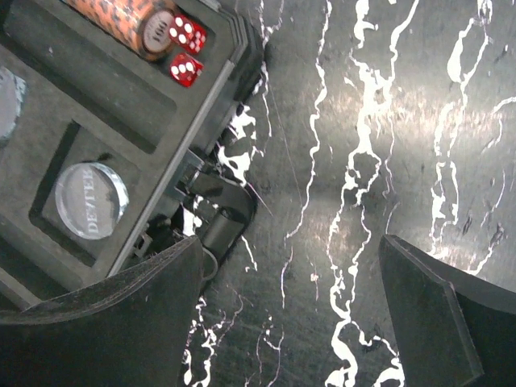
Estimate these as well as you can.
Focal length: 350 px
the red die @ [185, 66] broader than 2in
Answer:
no
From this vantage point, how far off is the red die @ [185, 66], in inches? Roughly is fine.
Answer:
around 9in
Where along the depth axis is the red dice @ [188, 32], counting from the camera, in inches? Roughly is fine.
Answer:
around 9in
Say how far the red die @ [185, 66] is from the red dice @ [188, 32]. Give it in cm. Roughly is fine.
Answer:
around 2cm
